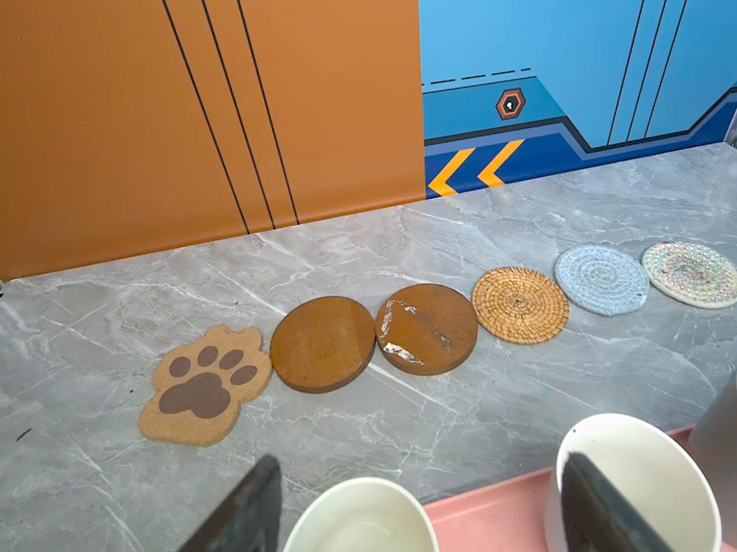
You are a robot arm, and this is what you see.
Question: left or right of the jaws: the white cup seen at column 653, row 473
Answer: I'm going with right.

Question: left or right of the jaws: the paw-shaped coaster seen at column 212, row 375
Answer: I'm going with left.

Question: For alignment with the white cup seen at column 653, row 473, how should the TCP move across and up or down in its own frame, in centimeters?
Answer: The sideways and vertical offset from the gripper's axis to the white cup seen at column 653, row 473 is 14.7 cm right and 14.6 cm down.

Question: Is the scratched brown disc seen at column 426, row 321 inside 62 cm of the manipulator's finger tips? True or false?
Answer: true

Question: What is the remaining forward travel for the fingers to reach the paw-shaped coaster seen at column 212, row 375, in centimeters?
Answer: Roughly 25.1 cm ahead of the tips.

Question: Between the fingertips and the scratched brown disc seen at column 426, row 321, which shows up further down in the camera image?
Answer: In the camera image, the fingertips appear further down.

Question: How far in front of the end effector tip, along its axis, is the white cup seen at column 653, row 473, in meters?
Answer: That'd be 0.105 m.

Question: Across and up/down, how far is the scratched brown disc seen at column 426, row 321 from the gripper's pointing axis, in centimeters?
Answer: It's 0.9 cm right and 17.7 cm down in the gripper's frame.

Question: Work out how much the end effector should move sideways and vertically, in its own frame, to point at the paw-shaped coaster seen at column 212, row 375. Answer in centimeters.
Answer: The sideways and vertical offset from the gripper's axis to the paw-shaped coaster seen at column 212, row 375 is 20.4 cm left and 20.2 cm down.

